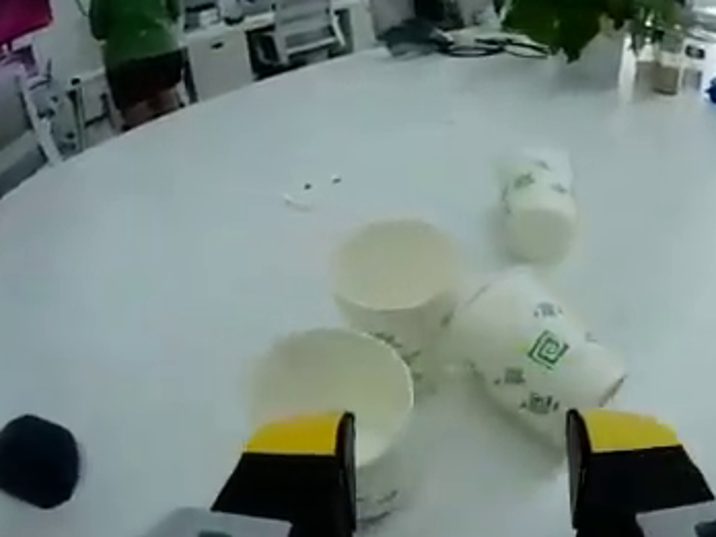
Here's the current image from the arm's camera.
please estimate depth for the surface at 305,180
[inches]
20

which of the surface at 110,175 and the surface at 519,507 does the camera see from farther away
surface at 110,175

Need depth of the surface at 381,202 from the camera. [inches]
17

